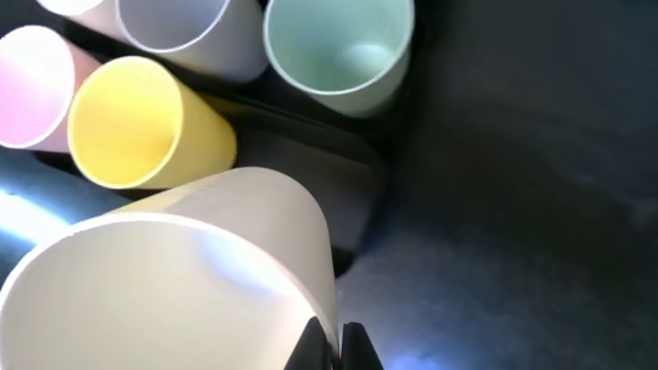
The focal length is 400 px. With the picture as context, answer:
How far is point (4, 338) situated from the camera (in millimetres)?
88

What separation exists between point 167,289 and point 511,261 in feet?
0.69

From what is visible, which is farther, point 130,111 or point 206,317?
point 130,111

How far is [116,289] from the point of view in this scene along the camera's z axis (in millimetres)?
118

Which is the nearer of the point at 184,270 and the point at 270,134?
the point at 184,270

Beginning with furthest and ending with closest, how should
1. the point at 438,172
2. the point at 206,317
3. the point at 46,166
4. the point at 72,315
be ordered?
the point at 46,166, the point at 438,172, the point at 206,317, the point at 72,315

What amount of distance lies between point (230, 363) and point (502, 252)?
193 mm

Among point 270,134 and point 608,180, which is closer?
point 608,180

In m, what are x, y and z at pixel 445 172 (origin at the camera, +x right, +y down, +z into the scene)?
(0.078, -0.008, 0.264)

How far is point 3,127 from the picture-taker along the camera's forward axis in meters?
0.25

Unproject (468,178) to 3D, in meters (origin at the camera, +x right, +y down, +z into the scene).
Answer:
(0.092, -0.004, 0.261)

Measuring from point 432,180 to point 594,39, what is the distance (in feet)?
0.43

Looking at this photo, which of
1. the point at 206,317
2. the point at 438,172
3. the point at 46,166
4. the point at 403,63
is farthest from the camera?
the point at 46,166

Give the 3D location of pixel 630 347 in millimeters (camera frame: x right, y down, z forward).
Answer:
(183, 99, 231)

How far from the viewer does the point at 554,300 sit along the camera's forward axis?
0.24 metres

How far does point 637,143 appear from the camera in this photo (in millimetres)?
238

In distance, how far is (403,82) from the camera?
258 millimetres

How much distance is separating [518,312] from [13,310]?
25.5 centimetres

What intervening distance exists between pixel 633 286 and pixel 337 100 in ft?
0.69

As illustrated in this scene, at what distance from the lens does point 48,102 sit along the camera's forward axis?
0.884 feet

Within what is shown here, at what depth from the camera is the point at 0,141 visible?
9.39 inches

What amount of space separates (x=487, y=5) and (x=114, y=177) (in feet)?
0.84

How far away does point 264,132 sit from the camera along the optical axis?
0.968ft
